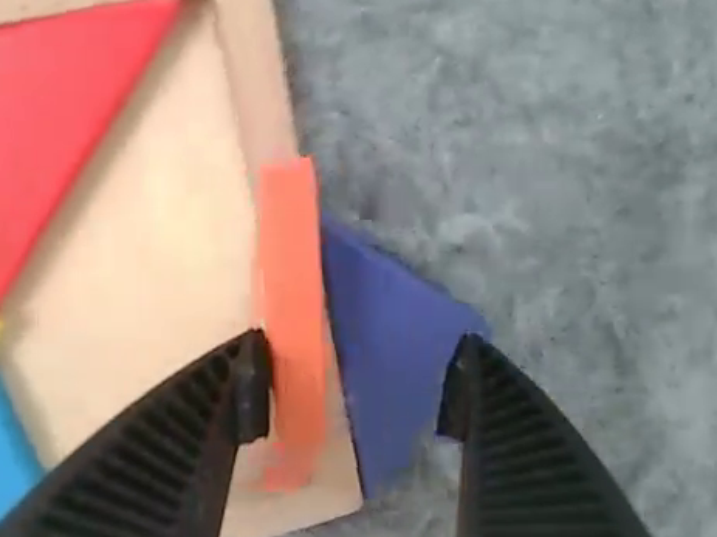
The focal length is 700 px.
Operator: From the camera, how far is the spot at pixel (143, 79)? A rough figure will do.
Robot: From the look of it, the spot at pixel (143, 79) is 13cm from the camera.
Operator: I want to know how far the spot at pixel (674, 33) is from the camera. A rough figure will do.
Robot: From the look of it, the spot at pixel (674, 33) is 16cm from the camera.
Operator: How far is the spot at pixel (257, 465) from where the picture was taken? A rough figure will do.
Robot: From the lens, the spot at pixel (257, 465) is about 16cm away.
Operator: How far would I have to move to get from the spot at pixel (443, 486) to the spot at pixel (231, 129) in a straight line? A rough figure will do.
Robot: The distance from the spot at pixel (443, 486) to the spot at pixel (231, 129) is 10cm.
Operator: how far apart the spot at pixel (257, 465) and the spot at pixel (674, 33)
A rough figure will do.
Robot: As the crow flies, the spot at pixel (257, 465) to the spot at pixel (674, 33) is 13cm.
